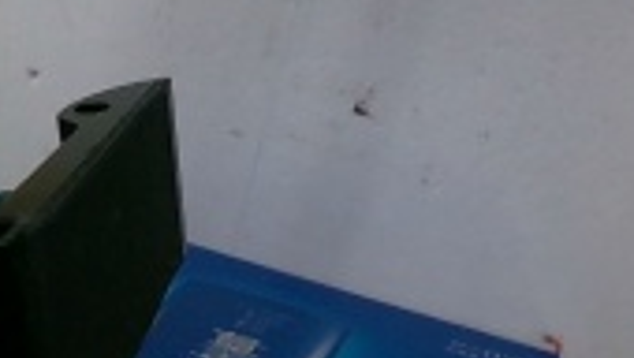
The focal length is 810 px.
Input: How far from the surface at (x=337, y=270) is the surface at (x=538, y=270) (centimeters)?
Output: 9.0
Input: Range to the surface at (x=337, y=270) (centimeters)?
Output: 37.4
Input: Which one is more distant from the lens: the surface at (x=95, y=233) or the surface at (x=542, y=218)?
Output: surface at (x=542, y=218)
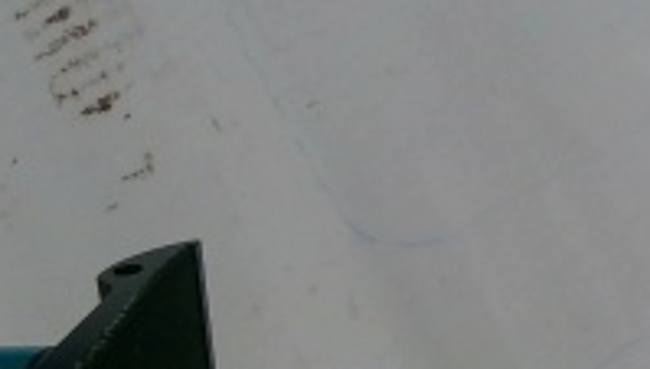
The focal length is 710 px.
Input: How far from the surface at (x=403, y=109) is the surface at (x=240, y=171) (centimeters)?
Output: 7.0
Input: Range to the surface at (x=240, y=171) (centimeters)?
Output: 29.0
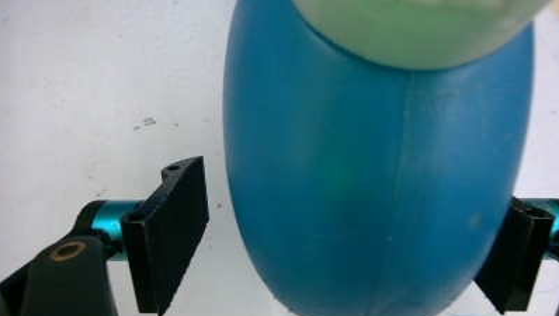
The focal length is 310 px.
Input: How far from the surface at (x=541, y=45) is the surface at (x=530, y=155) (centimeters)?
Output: 9.8
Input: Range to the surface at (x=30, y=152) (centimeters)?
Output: 22.0
